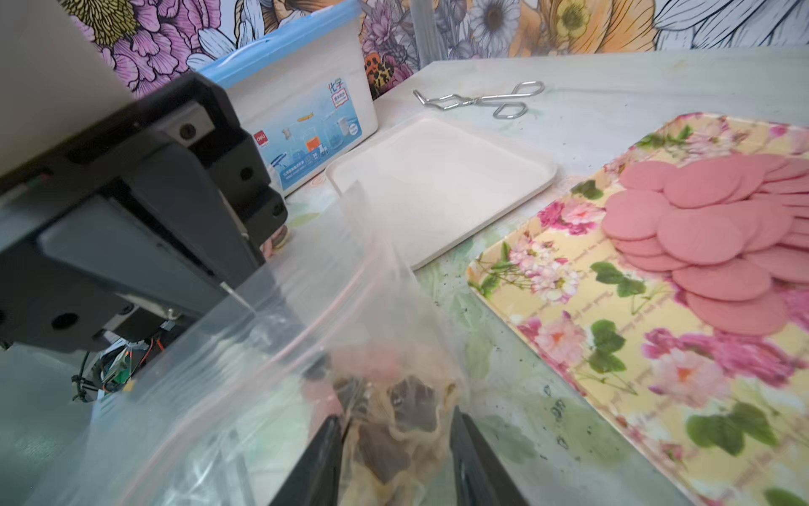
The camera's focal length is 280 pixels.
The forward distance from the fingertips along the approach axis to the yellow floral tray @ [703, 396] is 50 millimeters.
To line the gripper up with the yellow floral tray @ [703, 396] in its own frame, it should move 171 millimeters right and 44 millimeters down.
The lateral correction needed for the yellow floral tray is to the right.
